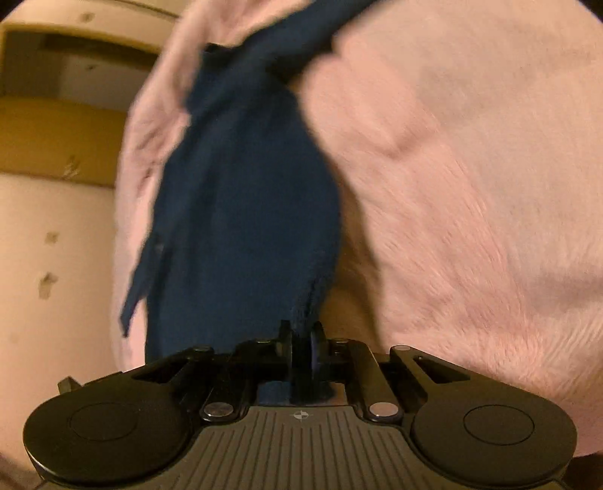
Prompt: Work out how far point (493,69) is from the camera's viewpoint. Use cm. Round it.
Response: 10 cm

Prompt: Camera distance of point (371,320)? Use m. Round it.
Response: 0.15 m

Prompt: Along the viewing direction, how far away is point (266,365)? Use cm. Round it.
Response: 9 cm

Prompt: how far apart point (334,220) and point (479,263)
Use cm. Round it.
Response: 8 cm

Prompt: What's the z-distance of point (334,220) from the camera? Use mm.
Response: 159 mm

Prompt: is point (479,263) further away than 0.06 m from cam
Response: yes

